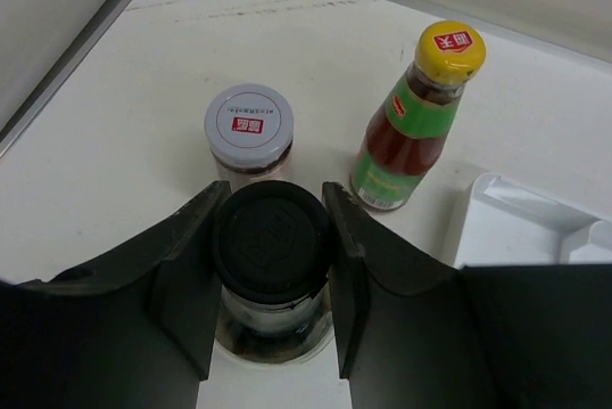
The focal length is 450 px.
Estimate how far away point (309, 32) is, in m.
0.47
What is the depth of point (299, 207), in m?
0.12
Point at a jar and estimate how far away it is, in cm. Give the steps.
Location: (248, 119)
Opposite edges: (210, 144), (293, 125)
Apparent span = sqrt((293 - 210)**2 + (144 - 125)**2) = 85 px
Actual span ~ 5.8 cm
Distance = focal length * actual span / apparent span = 450 * 5.8 / 85 = 30.7 cm
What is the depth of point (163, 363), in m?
0.07
